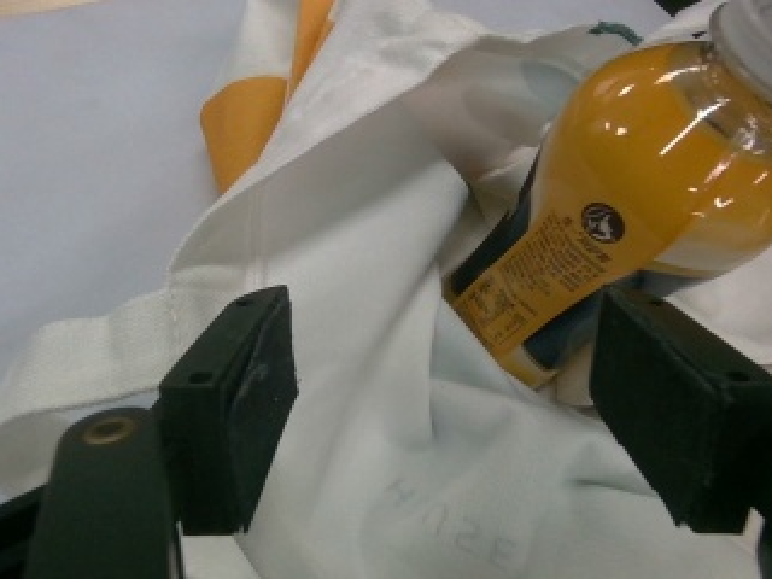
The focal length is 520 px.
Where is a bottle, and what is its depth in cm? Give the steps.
Pixel: (662, 191)
Endpoints: (620, 58), (741, 261)
Apparent span = √((741 − 620)² + (261 − 58)²) = 236 px
True span ≈ 5.4 cm
Distance from the camera = focal length × true span / apparent span = 520 × 5.4 / 236 = 11.9 cm
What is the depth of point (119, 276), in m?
0.201
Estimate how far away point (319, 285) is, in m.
0.161
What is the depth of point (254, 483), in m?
0.078
